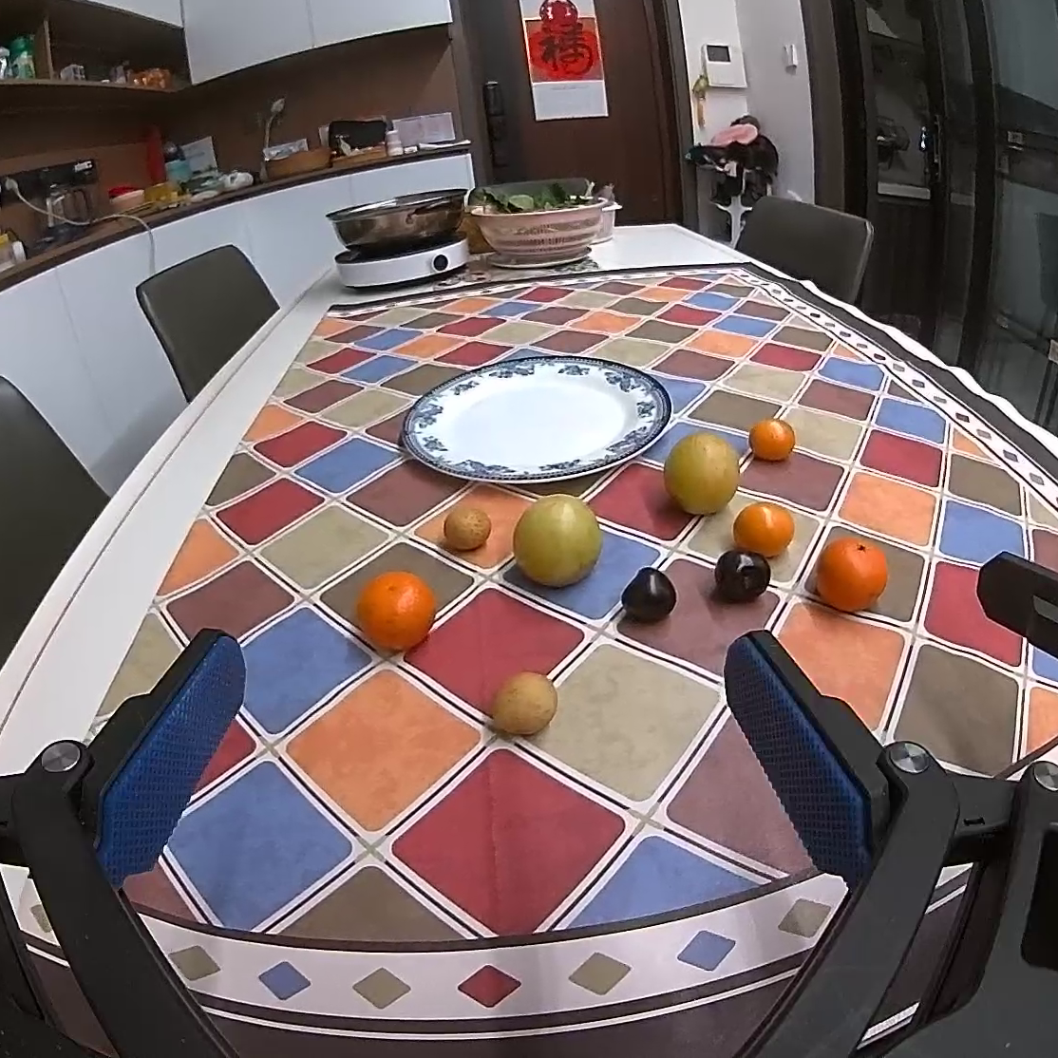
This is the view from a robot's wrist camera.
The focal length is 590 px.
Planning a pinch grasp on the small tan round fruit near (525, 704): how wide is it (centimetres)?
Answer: Looks like 2.8 centimetres.
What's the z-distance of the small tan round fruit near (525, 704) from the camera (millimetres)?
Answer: Its depth is about 228 millimetres.
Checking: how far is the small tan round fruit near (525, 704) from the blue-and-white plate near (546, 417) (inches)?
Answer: About 11.6 inches, straight-line.
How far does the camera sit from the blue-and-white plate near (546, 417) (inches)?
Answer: I'd estimate 19.1 inches.
